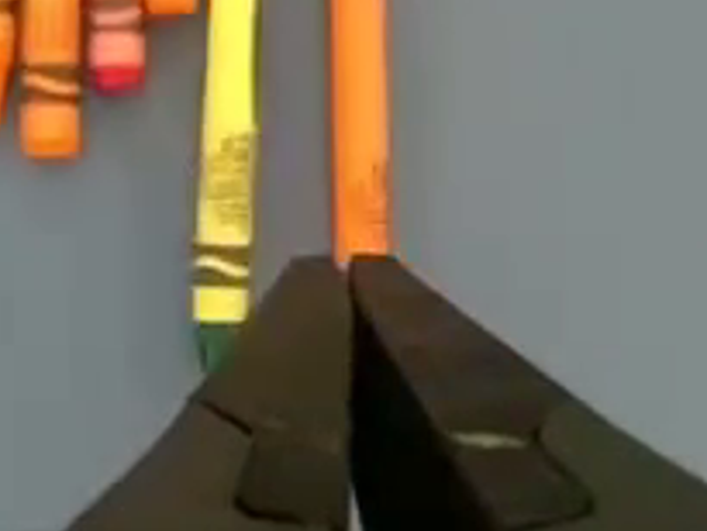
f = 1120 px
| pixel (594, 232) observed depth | 19.4 centimetres |
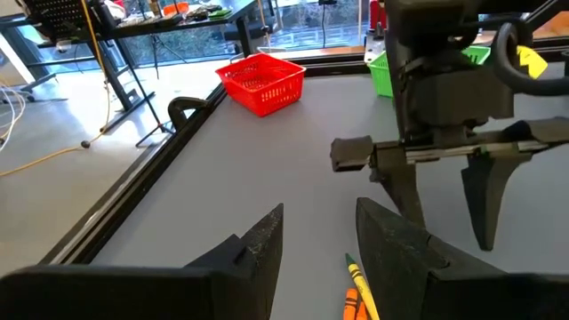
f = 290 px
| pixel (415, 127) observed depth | 23.2 centimetres |
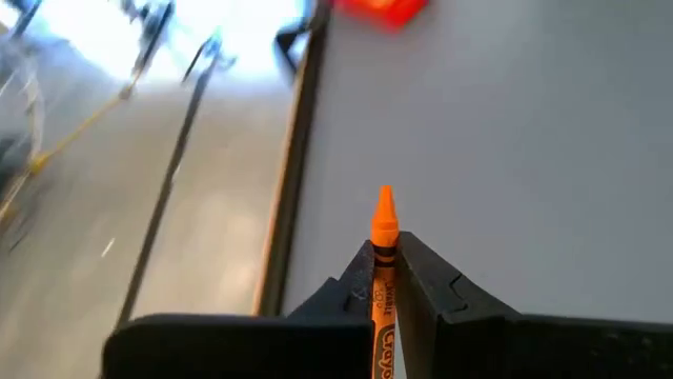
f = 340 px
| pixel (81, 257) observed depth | 178.4 centimetres |
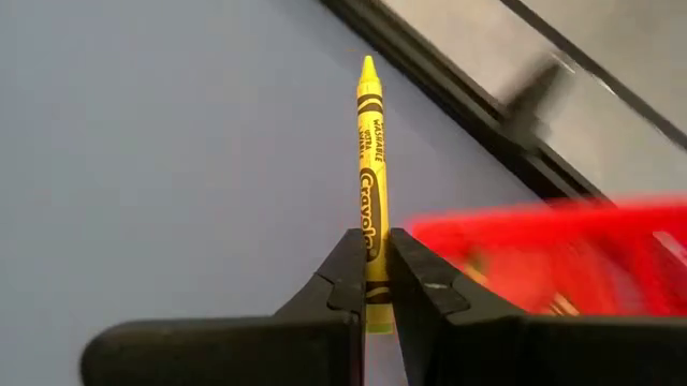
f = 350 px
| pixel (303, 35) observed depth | 23.2 centimetres |
